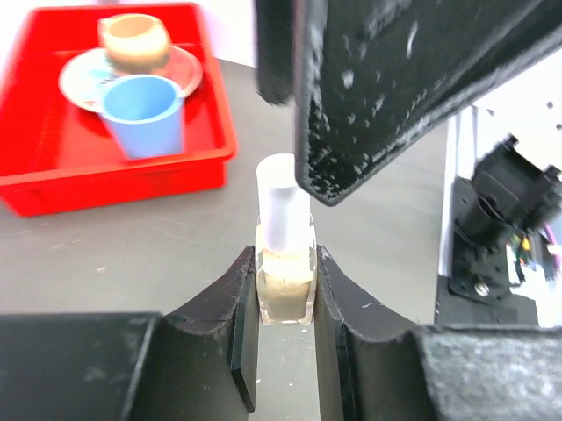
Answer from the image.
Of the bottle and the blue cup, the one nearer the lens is the bottle.
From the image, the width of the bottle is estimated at 0.8 inches.
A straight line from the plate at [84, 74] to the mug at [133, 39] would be 5.4 inches long.
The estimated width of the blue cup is 3.2 inches.
